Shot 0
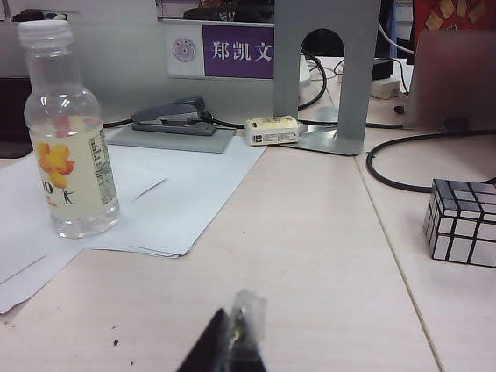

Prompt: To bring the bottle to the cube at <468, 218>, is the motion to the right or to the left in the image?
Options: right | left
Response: right

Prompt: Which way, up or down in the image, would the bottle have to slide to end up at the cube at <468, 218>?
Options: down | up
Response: down

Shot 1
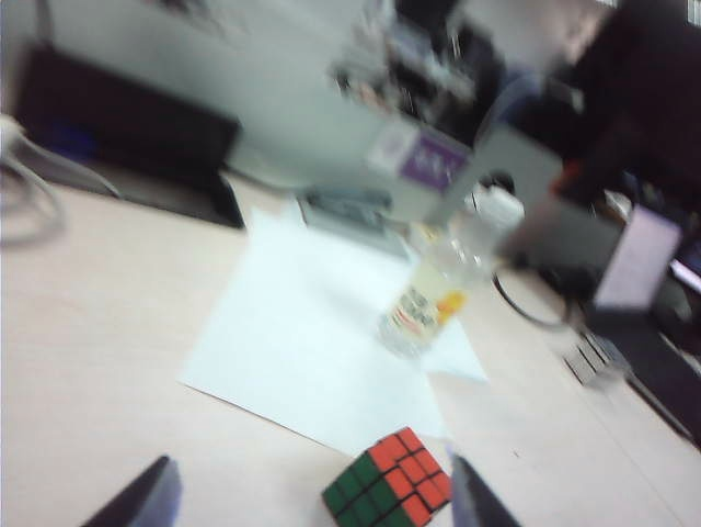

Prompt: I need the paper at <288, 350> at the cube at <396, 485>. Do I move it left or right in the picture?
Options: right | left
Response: right

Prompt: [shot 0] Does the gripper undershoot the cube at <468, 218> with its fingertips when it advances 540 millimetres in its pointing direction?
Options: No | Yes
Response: No

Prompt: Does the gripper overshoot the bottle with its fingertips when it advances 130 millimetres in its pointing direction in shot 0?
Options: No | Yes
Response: No

